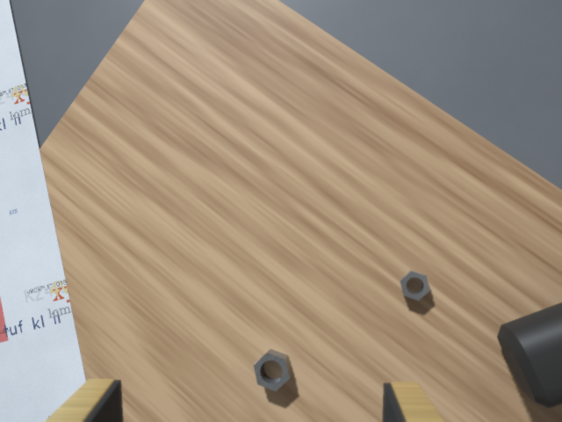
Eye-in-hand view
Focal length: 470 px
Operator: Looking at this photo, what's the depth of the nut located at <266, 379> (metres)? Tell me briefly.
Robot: It's about 0.185 m away.
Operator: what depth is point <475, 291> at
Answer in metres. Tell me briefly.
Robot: That's 0.177 m.
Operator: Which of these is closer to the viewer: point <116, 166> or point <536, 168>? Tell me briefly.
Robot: Point <536, 168>, it seems.
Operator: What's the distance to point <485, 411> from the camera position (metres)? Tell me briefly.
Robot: It's roughly 0.173 m from the lens.
